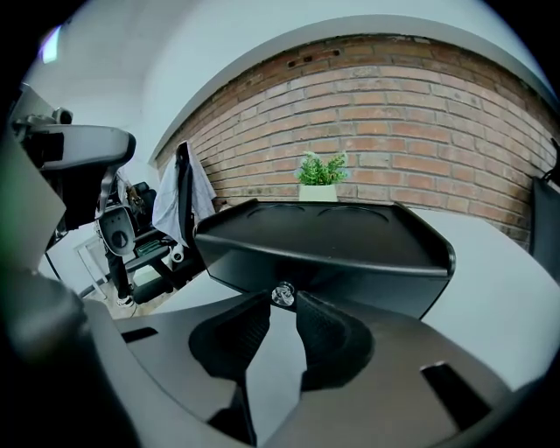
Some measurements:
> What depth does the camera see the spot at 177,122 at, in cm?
About 75.0cm.
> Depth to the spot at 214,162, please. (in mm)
About 816mm.
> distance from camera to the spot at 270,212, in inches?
About 6.9in.
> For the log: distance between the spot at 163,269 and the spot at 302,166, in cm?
About 81.4cm.
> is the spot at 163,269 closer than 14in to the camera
Nope.
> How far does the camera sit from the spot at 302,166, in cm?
About 44.3cm.
